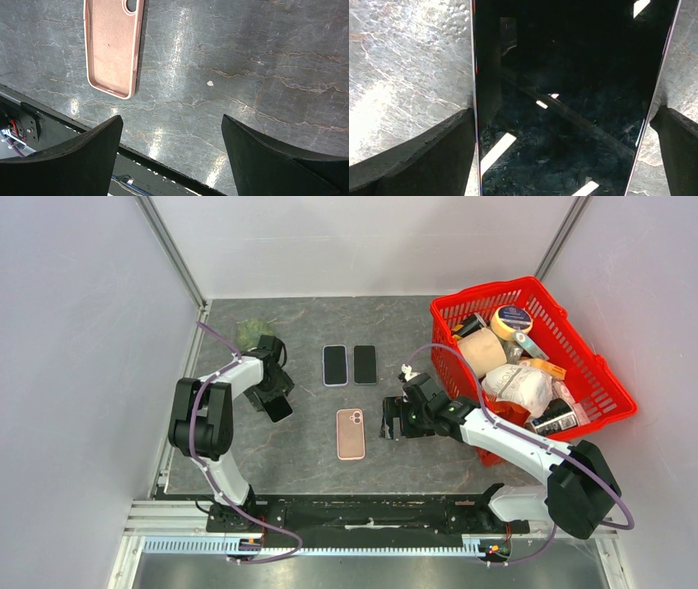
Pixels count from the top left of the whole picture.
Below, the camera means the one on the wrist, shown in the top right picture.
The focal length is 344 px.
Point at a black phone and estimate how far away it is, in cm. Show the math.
Pixel: (571, 64)
Opposite edges: (473, 60), (658, 83)
Size in pixels = √((658 − 473)² + (83 − 60)²) = 186 px
Real size ≈ 7.4 cm
Depth = focal length × real size / size in pixels = 344 × 7.4 / 186 = 13.7 cm
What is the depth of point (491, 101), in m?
0.140
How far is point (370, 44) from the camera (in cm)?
13.5
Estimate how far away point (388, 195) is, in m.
0.076
